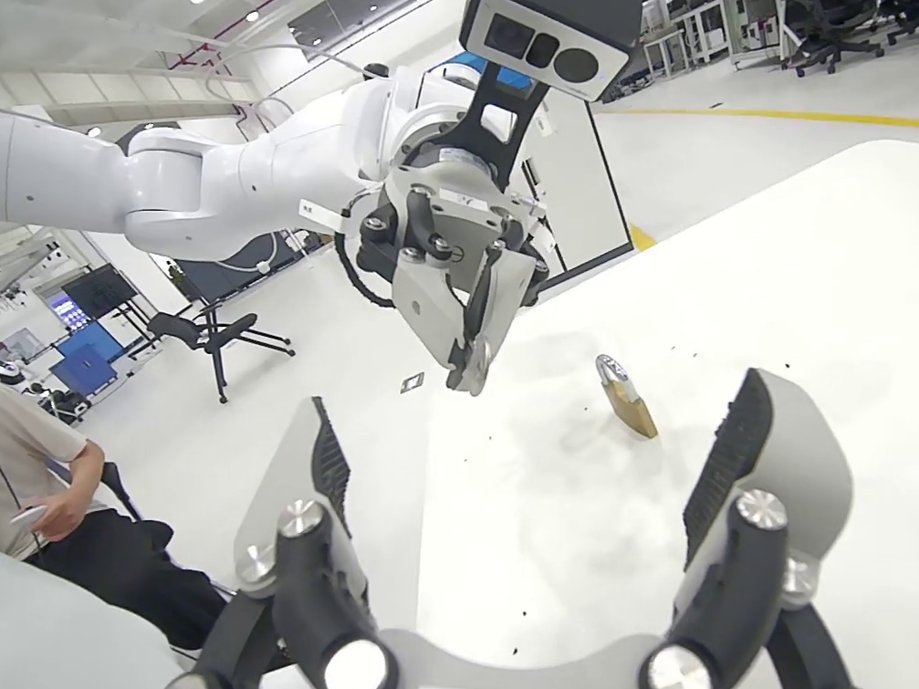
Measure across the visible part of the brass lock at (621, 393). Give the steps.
True size: about 6.8 cm
Opposite edges: (598, 355), (648, 438)
Size in pixels = sqrt((648 - 598)^2 + (438 - 355)^2) = 97 px
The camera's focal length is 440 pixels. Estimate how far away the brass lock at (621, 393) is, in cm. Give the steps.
Distance from the camera = focal length * true size / size in pixels = 440 * 6.8 / 97 = 30.8 cm
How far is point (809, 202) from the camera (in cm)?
42.8
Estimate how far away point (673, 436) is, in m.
0.292
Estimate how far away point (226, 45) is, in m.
5.459
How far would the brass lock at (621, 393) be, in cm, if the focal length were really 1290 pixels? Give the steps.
Distance from the camera = focal length * true size / size in pixels = 1290 * 6.8 / 97 = 90.4 cm
